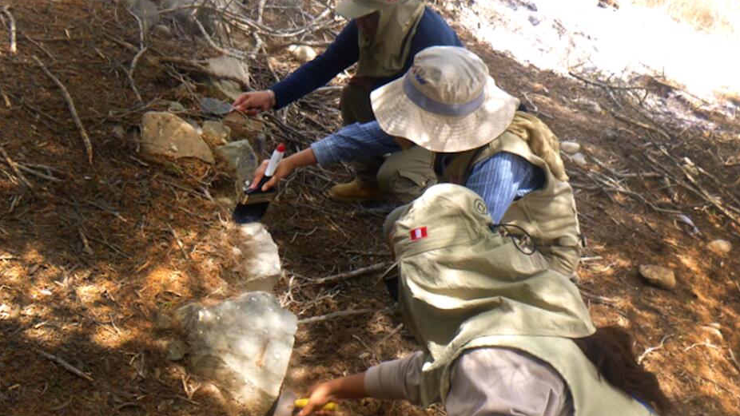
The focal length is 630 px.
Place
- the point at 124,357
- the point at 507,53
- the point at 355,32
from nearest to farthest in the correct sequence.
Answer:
the point at 124,357
the point at 355,32
the point at 507,53

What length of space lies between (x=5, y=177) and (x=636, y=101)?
20.1 ft

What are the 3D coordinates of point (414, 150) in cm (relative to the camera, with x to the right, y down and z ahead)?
(23, -30, 328)

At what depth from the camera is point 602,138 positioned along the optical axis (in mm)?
5665

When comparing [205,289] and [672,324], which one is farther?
[672,324]

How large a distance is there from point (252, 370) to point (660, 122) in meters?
5.43

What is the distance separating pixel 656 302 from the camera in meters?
3.87

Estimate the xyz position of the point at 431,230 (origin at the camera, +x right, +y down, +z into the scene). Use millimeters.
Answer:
(168, 61, 1721)

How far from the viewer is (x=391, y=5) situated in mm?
2933

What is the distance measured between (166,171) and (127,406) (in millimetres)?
1171

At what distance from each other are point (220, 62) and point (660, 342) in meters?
2.95

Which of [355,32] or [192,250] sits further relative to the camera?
[355,32]

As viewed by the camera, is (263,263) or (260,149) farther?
(260,149)

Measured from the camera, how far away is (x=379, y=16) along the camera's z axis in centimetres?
299

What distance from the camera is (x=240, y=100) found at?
3.11 meters

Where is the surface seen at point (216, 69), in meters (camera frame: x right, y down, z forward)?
(-0.86, -0.78, 3.53)

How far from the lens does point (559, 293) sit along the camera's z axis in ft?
5.65

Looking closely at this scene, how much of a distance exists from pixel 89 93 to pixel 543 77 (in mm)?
5043

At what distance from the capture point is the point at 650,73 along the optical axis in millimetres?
7826

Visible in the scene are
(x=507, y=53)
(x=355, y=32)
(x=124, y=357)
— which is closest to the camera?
(x=124, y=357)

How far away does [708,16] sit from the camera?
10758 millimetres

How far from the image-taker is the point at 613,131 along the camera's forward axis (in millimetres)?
5801

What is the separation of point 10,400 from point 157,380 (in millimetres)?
445
